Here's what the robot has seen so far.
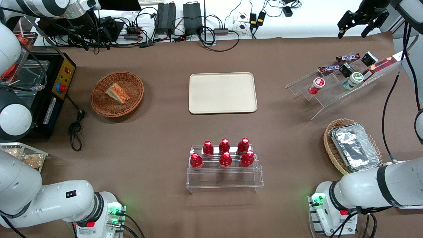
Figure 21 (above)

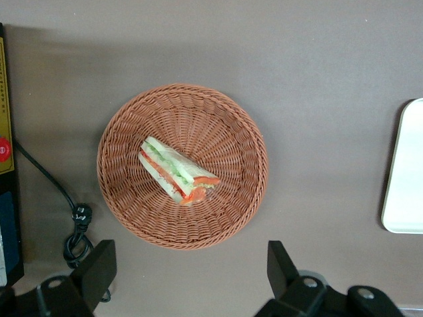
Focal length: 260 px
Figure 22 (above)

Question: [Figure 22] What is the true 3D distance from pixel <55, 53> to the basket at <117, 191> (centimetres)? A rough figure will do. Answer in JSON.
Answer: {"value_cm": 27}

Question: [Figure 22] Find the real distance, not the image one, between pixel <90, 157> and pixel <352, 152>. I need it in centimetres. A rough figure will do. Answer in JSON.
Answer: {"value_cm": 50}

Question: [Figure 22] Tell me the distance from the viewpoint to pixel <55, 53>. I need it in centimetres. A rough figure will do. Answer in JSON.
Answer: {"value_cm": 46}

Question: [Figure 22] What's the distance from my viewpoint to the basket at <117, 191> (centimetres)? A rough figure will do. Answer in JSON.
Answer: {"value_cm": 47}

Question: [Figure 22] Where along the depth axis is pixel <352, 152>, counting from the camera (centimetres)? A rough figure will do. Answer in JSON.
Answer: {"value_cm": 49}

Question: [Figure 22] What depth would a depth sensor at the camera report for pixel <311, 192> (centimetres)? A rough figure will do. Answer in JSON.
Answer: {"value_cm": 51}

